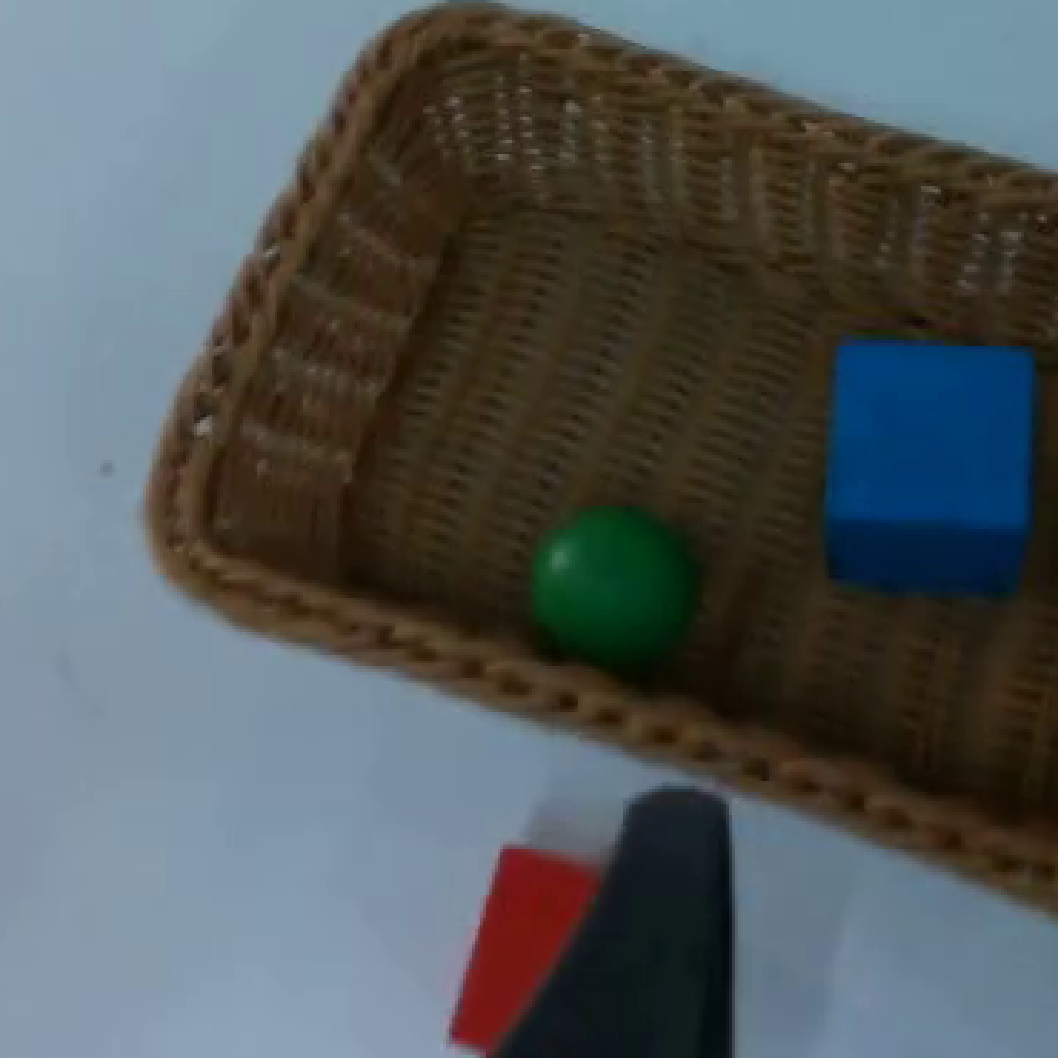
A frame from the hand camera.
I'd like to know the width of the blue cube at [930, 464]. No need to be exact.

5 centimeters

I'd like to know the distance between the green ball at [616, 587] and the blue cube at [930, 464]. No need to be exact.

They're about 8 centimeters apart.

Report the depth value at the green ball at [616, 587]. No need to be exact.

44 centimeters, roughly.

